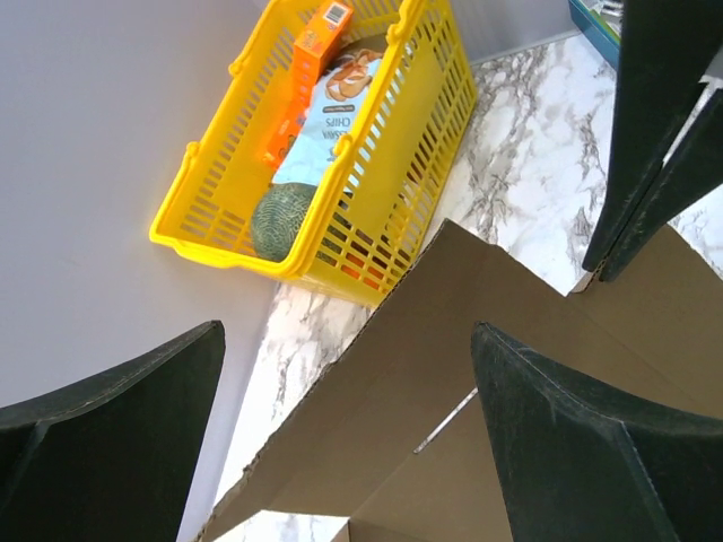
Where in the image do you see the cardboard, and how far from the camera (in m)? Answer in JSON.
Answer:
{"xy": [452, 339], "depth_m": 0.202}

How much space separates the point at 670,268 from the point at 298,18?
693mm

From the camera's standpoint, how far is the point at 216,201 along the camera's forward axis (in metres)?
0.68

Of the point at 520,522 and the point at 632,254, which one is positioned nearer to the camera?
the point at 520,522

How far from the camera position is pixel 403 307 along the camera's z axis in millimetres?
183

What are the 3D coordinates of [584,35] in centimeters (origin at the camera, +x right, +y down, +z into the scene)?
(32.0, -35.1, 63.7)

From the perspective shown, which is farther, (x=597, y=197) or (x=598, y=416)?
(x=597, y=197)

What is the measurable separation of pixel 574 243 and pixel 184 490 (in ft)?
1.71

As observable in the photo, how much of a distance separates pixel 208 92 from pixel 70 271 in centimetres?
35.0

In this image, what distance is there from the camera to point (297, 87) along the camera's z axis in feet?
2.33

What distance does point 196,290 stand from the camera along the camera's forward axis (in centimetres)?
68.1

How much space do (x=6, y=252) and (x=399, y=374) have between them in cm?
51.4

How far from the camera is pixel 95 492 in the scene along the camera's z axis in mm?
79

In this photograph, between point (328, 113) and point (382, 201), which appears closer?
point (382, 201)

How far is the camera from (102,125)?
57.5 cm

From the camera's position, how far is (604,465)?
6.7 centimetres

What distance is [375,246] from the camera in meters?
0.55

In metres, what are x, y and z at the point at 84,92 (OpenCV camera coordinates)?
(-0.358, -0.236, 0.559)
